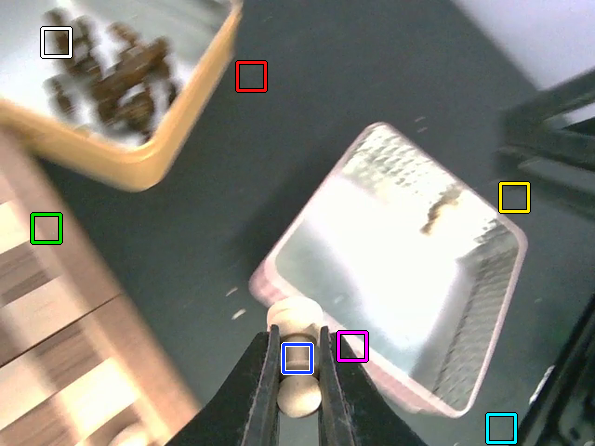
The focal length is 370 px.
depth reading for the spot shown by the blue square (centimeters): 8.3
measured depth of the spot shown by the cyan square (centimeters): 29.7
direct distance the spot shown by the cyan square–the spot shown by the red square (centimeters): 37.9
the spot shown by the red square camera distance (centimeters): 34.6
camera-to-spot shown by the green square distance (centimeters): 22.6
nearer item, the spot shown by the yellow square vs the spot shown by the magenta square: spot shown by the magenta square
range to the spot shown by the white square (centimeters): 26.7
